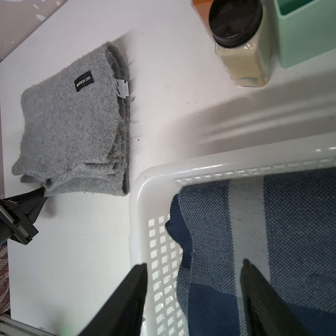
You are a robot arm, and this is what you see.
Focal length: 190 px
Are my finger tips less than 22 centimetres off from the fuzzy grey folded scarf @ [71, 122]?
No.
